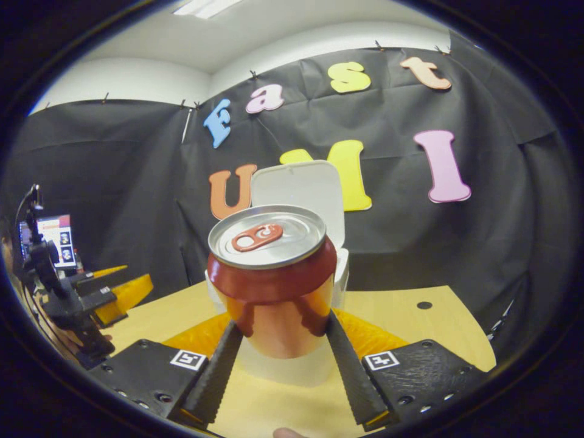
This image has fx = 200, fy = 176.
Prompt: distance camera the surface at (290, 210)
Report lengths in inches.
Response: 4.2 inches

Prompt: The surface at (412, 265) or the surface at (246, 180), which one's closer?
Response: the surface at (412, 265)

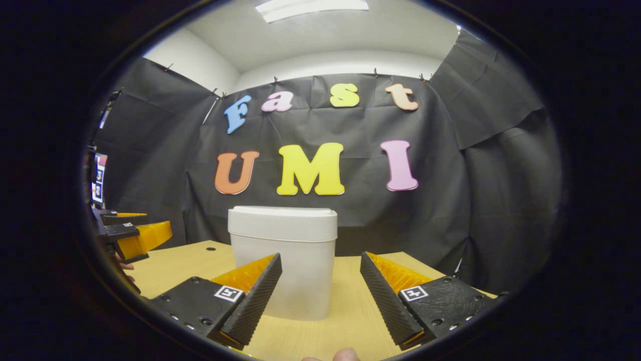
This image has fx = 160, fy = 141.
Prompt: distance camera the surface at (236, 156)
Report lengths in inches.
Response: 34.6 inches

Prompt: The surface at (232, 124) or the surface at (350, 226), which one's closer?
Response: the surface at (350, 226)

